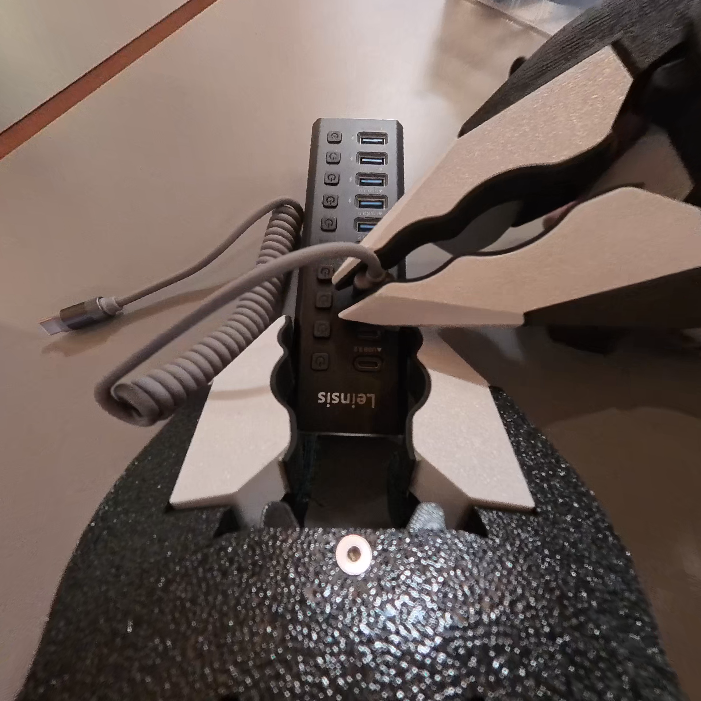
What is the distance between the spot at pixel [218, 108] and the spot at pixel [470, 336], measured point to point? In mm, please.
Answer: 232 mm.
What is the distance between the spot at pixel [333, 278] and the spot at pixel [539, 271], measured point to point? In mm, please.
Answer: 71 mm.
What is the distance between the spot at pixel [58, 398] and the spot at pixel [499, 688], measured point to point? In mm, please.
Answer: 192 mm.
